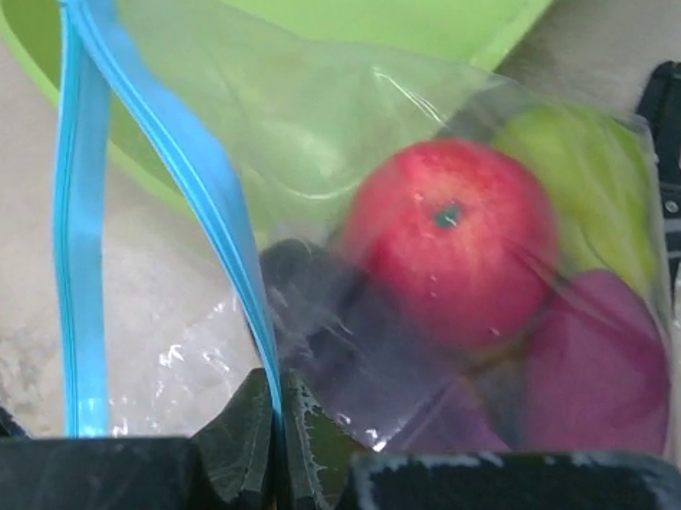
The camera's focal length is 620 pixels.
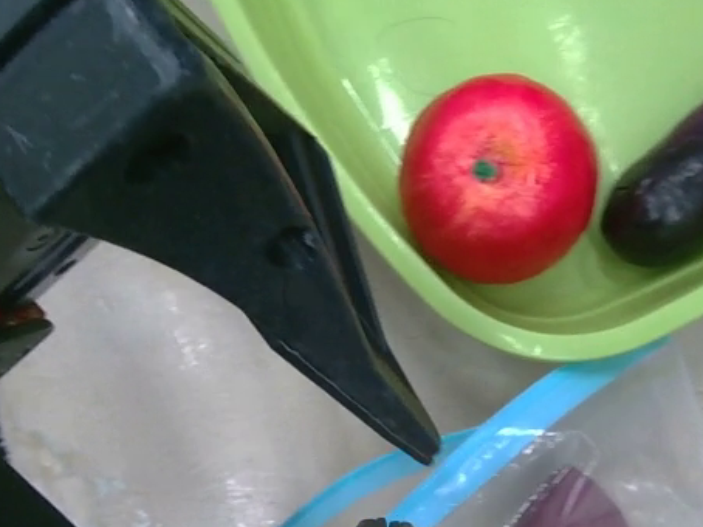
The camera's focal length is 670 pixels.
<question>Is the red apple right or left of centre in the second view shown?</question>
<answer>right</answer>
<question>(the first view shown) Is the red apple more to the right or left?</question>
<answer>right</answer>
